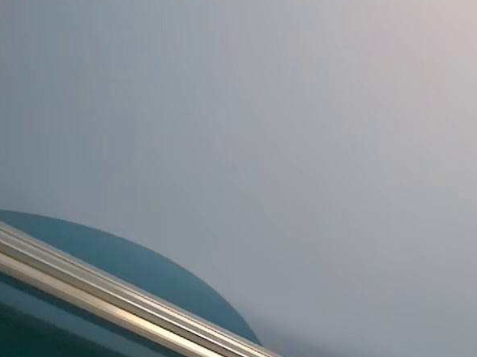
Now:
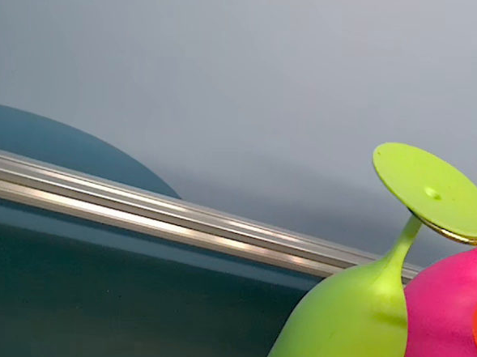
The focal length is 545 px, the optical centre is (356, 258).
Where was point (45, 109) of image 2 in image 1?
[165, 249]
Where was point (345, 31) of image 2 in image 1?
[440, 218]
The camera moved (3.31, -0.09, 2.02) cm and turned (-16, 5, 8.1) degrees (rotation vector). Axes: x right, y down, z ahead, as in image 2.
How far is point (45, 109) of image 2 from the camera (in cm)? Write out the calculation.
Match in image 1: (165, 249)
Lens distortion: small, but non-square pixels can throw off triangulation
Depth by eye ≈ 52.3 cm
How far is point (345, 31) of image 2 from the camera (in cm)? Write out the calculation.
Match in image 1: (440, 218)
Lens distortion: small, but non-square pixels can throw off triangulation
Depth by eye ≈ 53.3 cm
